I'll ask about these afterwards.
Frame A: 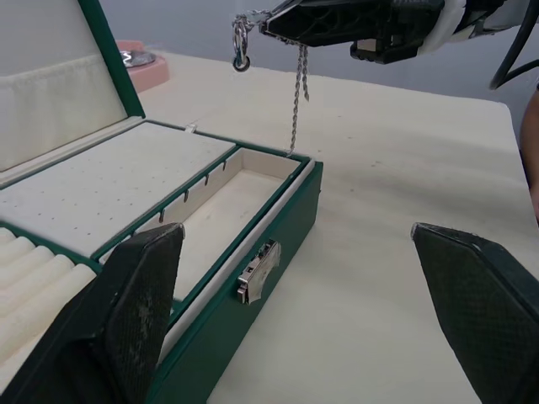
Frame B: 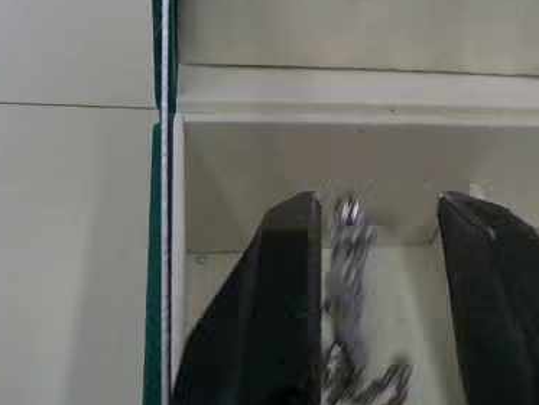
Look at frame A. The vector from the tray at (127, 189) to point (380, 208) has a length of 21cm.
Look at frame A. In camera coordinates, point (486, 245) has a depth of 7cm.
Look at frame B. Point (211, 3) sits 13cm from the camera.
